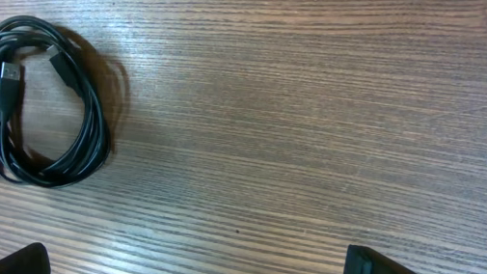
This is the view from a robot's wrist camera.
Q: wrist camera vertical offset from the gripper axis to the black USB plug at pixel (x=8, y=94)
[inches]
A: 0.1 in up
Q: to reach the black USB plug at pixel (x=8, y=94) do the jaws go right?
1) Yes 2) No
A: 2
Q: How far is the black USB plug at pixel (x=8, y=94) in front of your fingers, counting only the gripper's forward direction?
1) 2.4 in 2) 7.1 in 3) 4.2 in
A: 2
